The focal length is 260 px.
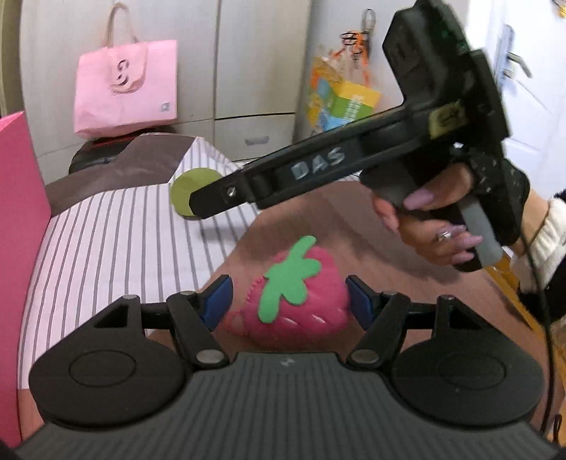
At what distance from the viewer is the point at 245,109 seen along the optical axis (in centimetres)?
89.8

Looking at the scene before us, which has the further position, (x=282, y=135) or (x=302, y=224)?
(x=282, y=135)

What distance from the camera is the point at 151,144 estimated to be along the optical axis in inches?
14.29

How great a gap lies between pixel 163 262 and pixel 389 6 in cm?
74.9

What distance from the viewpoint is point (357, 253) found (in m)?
0.210

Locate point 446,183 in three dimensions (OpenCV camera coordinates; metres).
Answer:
(0.086, -0.019, 0.122)

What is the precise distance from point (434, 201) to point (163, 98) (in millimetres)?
706

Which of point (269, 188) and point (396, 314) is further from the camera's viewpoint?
point (269, 188)

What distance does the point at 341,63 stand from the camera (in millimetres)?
617

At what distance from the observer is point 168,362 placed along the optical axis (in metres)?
0.053

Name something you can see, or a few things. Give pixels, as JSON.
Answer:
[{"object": "white knit sleeve", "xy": [547, 240]}]

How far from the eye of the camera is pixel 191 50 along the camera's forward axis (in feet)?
2.206

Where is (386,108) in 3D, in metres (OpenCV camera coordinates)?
(0.251, -0.279, 0.585)

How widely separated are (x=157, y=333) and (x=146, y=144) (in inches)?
12.95

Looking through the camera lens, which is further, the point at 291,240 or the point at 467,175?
the point at 291,240

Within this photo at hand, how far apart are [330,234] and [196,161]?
0.234 metres

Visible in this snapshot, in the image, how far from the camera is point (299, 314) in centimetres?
12.5

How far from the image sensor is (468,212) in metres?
0.136
